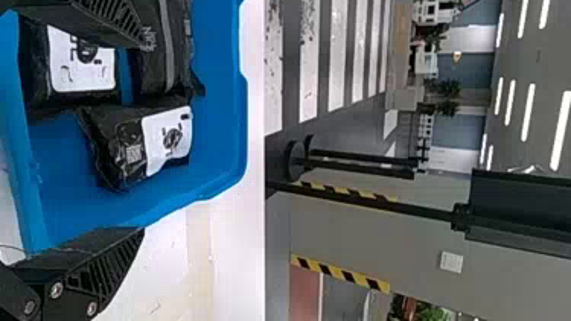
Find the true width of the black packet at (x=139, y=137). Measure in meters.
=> roughly 0.063 m
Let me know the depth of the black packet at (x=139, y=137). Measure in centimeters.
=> roughly 28.0 cm
